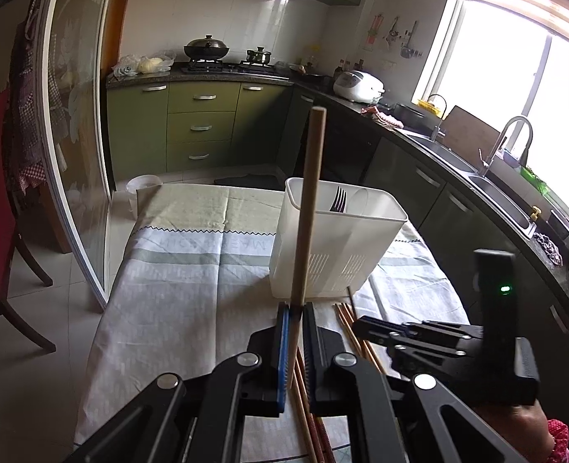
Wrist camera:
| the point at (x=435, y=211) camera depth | 929 millimeters. |
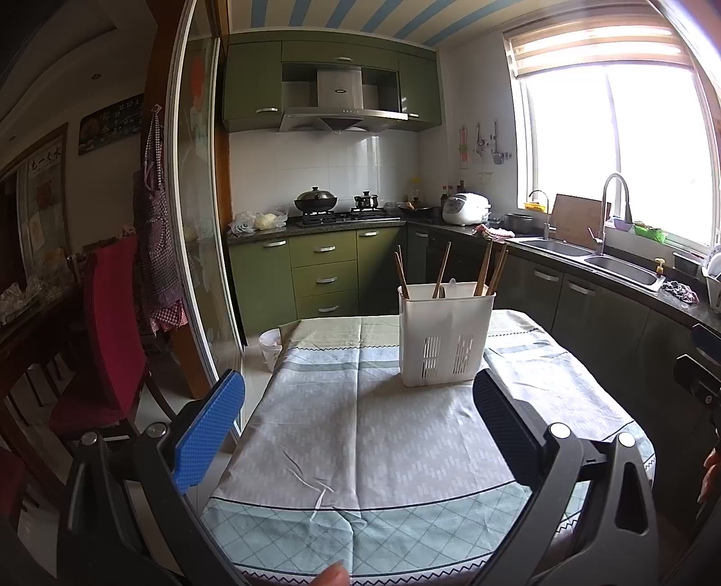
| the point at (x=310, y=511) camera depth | 233 millimeters. |
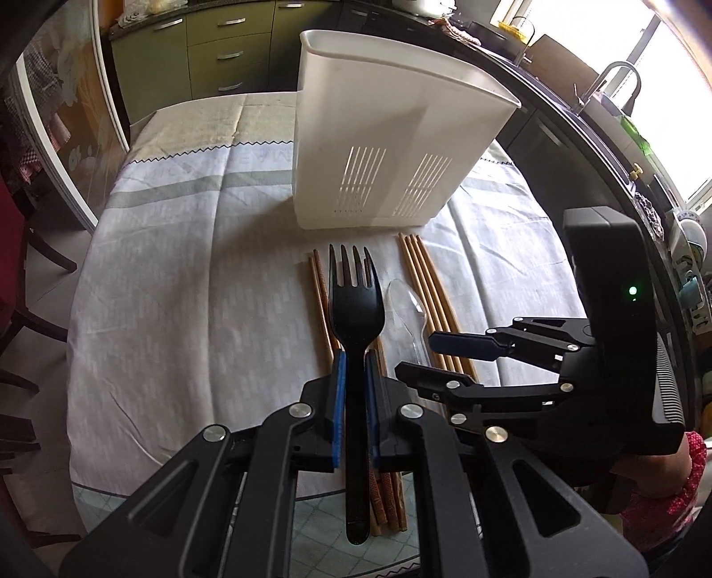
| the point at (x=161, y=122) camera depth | 263 millimeters. |
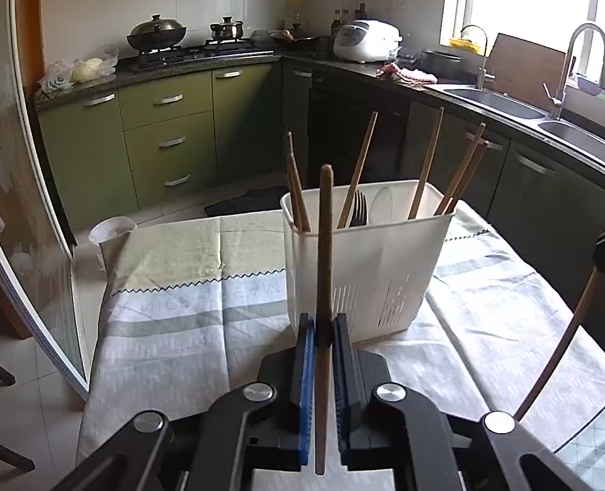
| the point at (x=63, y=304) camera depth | 1067 millimeters. |
